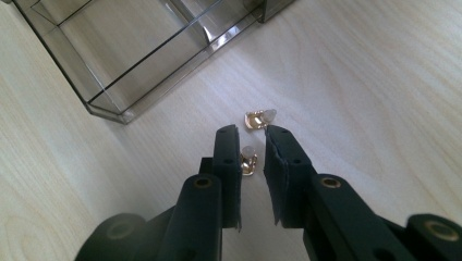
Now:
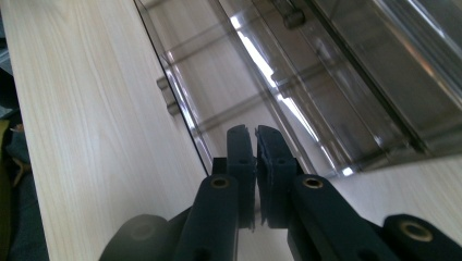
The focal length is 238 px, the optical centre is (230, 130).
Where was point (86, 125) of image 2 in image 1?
out of view
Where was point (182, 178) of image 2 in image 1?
[44, 86]
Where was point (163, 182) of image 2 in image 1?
[19, 97]
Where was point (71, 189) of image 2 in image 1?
out of view
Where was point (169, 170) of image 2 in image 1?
[24, 80]
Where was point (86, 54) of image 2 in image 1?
out of view
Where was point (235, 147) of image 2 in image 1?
on the gripper
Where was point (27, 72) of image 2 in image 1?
out of view
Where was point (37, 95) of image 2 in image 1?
out of view
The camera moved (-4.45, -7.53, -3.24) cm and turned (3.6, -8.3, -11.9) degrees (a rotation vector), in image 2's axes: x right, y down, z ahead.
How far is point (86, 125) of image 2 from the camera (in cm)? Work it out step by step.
Match in image 1: out of view, so can't triangulate
Estimated depth ≈ 21.4 cm
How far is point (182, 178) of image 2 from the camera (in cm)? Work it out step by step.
Match in image 1: (44, 86)
Lens distortion: small
Without the rotation = (44, 86) rotated by (-3.6, 8.3, 11.9) degrees = (106, 74)
Shift in y = 74 − 178 = -104 px
Pixels from centre = 74 − 130 = -56 px
Depth = (focal length × move down − pixels from centre × move ahead) ÷ shift = (238 × (-7.53) − (-56) × (-3.24)) ÷ (-104) = (-1792.14 − 181.44) ÷ (-104) = -1973.58 ÷ (-104) = 19.0 cm
